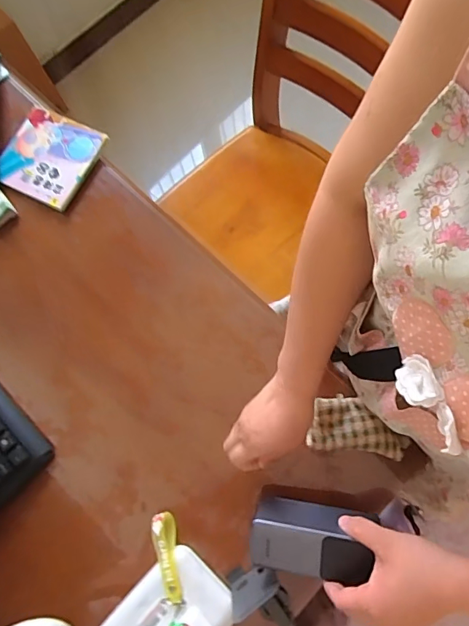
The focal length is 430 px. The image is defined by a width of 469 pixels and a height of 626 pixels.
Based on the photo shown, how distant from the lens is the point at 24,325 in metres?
0.621

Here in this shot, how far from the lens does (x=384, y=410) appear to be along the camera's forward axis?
0.401 m

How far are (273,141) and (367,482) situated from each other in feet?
2.624

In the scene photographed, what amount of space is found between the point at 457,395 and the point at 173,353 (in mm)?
386

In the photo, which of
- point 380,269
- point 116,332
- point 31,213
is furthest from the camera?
point 31,213

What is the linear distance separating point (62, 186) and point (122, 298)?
0.629 ft

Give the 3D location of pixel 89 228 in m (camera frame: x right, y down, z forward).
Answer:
(-0.209, -0.122, 0.653)

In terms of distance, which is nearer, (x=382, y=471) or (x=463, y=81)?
(x=463, y=81)

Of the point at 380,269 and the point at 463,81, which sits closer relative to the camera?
the point at 463,81

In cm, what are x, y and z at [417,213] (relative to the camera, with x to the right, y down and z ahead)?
(10.4, -5.6, 23.9)

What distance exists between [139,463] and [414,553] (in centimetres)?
33.3

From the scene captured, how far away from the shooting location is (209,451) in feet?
1.793

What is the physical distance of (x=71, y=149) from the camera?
68.0 cm

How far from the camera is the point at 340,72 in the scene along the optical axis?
840 mm

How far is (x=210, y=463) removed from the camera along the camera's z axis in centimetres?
54.3

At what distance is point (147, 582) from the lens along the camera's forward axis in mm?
499

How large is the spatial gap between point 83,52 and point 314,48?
1.344 m

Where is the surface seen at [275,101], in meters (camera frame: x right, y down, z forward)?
(0.100, -0.496, 1.031)

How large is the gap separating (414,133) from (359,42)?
0.676m

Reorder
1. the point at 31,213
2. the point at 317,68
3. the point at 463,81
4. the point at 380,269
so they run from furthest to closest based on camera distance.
the point at 317,68 > the point at 31,213 > the point at 380,269 > the point at 463,81

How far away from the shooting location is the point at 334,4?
75.2 centimetres

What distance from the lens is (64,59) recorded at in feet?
5.837

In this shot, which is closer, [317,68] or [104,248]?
[104,248]
